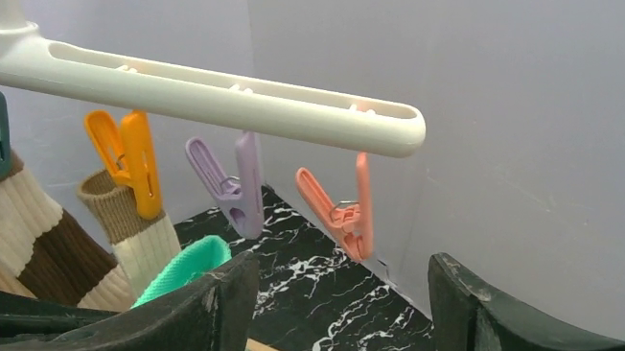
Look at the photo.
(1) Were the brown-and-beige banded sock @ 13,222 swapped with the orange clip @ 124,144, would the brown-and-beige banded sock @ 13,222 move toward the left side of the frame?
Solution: no
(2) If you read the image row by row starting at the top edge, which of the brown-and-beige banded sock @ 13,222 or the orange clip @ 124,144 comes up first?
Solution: the orange clip
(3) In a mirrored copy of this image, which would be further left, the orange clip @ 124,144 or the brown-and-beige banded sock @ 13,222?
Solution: the orange clip
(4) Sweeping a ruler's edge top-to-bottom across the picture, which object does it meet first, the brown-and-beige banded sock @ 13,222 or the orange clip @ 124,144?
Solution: the orange clip
